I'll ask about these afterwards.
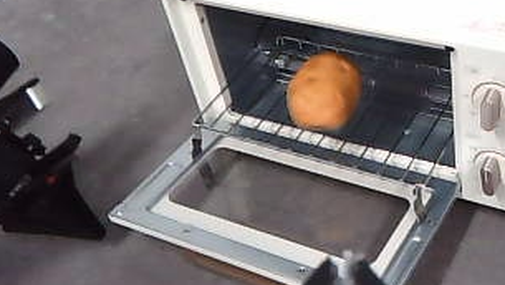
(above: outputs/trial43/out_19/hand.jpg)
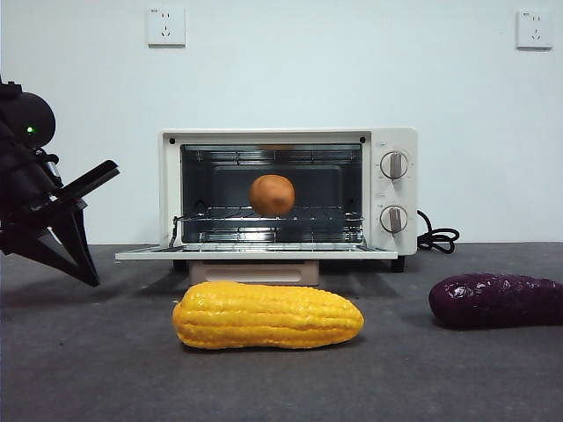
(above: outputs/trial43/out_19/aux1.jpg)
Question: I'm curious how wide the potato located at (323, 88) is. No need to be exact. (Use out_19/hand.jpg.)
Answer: around 0.07 meters

